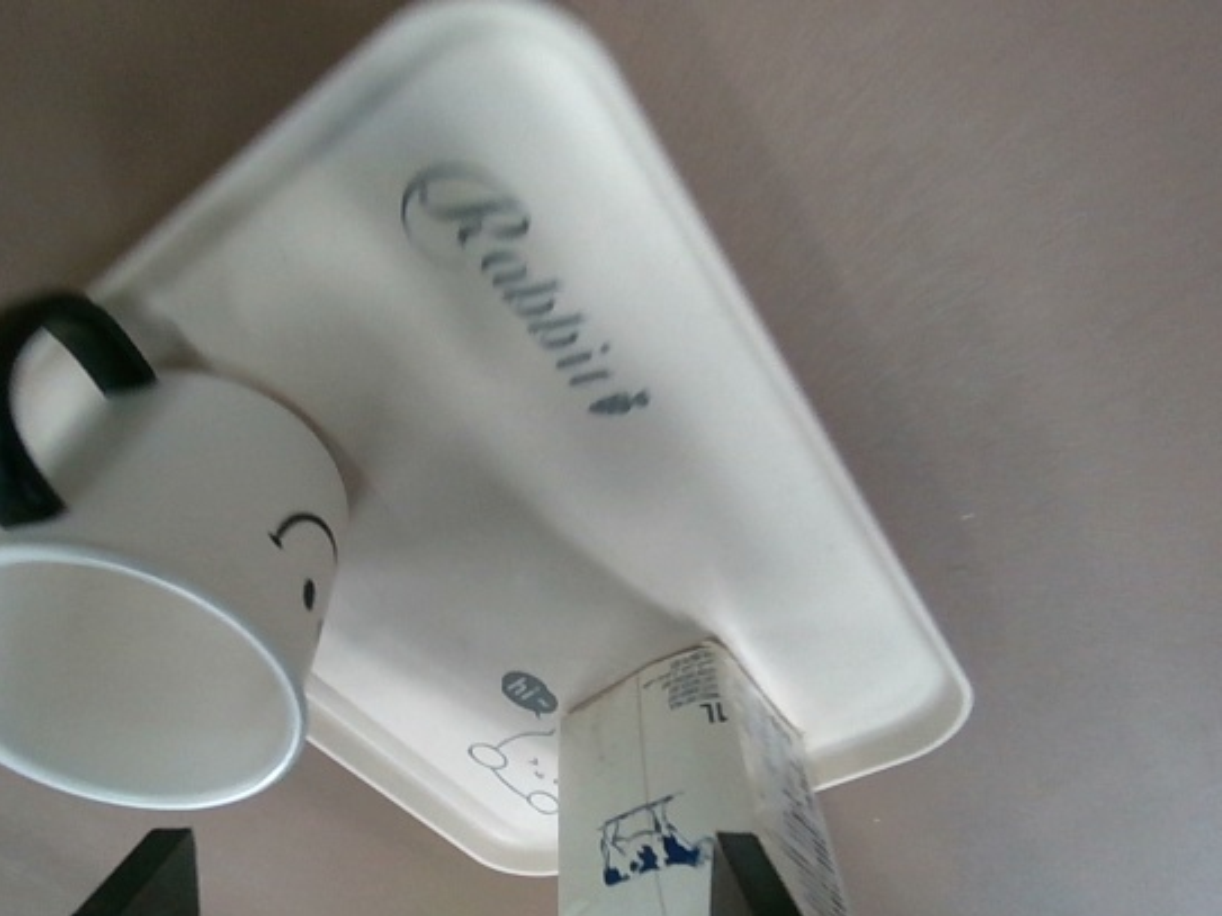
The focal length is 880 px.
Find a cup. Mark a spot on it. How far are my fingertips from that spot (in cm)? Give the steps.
Where the fingertips would meet: pixel (454, 879), depth ≈ 16.4 cm
Cup: pixel (120, 635), depth ≈ 25.7 cm
Forward = object depth - fingertip depth = 25.7 - 16.4 = 9.3 cm
Right of the fingertips ≈ -10.5 cm
Down from the fingertips ≈ -3.7 cm
Straight-line distance = √(forward² + right² + down²) = √(9.3² + (-10.5)² + (-3.7)²) = 14.5 cm
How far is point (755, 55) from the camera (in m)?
0.194
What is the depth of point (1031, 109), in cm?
19.9
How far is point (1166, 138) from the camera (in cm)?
20.2
